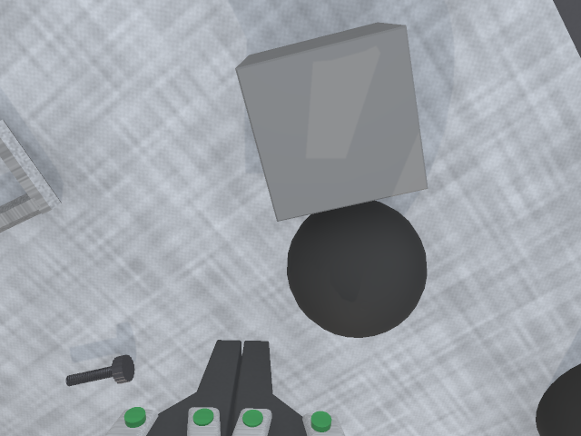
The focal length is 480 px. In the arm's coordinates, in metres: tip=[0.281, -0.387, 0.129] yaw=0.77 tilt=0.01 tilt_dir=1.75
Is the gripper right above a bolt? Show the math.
Bolt: at (117, 371)
Going straight down, the gripper lands at: (251, 300)
Error right in the picture ≈ -0.047 m
Error up in the picture ≈ -0.024 m
Picture right, in the arm's axes = (cos(yaw), sin(yaw)) = (cos(0.77), sin(0.77)) = (0.718, 0.696)
Picture up, in the arm's axes = (-sin(yaw), cos(yaw)) = (-0.696, 0.718)
Move = error right × picture right + error up × picture up = -0.047 × (0.718, 0.696) + (-0.024) × (-0.696, 0.718) = (-0.017, -0.050) m
Target = tip + move = (0.281, -0.387) + (-0.017, -0.050) = (0.264, -0.437) m
Length of the move = √((-0.017)² + (-0.050)²) = 0.053 m
Lined up (within 0.02 m)? 0.053 ≥ 0.02, so no
